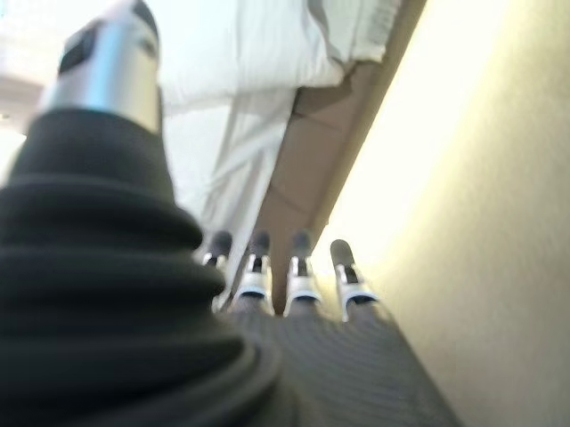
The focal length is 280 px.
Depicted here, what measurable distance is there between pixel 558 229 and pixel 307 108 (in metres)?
0.539

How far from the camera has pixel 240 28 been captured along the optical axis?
1.755 ft

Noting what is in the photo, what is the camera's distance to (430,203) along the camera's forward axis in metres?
0.676

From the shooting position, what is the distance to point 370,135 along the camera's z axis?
0.661 meters

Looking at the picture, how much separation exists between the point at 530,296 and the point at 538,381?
15.1 cm

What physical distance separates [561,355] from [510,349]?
74 mm

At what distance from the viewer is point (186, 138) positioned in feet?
2.633

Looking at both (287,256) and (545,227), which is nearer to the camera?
(545,227)

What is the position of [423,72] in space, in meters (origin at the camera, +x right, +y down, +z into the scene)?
(0.382, -0.291, 0.682)

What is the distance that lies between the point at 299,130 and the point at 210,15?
0.306 meters

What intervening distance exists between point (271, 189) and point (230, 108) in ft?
0.787

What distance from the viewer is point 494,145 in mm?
600

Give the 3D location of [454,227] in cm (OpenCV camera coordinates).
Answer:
(43.0, 7.3, 64.0)

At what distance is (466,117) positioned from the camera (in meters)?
0.638

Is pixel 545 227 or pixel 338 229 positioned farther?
pixel 338 229

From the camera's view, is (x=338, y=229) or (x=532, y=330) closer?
(x=532, y=330)

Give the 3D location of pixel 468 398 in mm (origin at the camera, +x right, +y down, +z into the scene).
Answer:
(427, 425, 592)

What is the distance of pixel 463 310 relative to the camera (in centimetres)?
61.5

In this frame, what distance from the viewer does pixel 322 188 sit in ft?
2.192

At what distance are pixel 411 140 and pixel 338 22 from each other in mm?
341

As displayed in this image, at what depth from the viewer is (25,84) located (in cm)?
256.8
